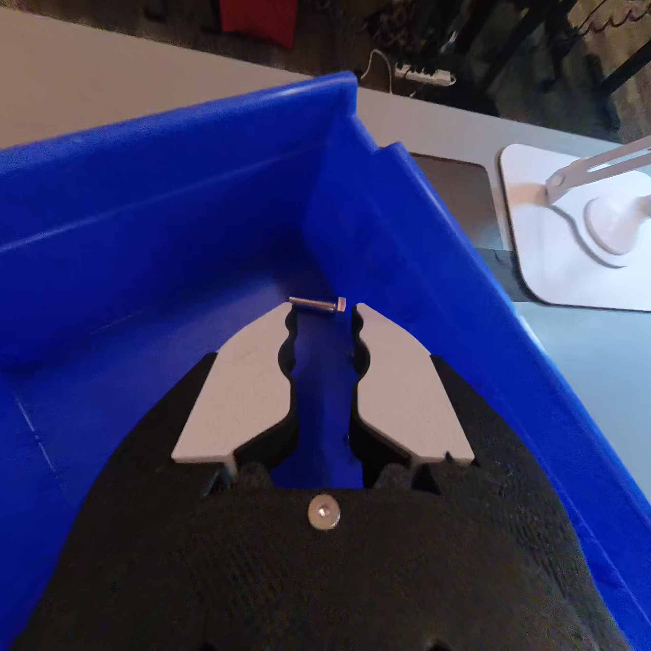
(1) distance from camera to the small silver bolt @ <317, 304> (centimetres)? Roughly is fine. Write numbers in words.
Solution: eighteen centimetres
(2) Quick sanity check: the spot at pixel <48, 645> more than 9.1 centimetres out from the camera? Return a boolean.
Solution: false
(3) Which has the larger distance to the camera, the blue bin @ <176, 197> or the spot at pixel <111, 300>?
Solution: the spot at pixel <111, 300>
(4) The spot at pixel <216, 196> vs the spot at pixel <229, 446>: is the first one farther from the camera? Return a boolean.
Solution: true
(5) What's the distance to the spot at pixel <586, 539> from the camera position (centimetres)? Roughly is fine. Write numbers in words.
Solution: twelve centimetres
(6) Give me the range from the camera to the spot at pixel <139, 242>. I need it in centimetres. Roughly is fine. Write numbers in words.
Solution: twelve centimetres
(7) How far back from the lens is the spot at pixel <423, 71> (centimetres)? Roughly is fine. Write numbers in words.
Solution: one hundred twenty-five centimetres
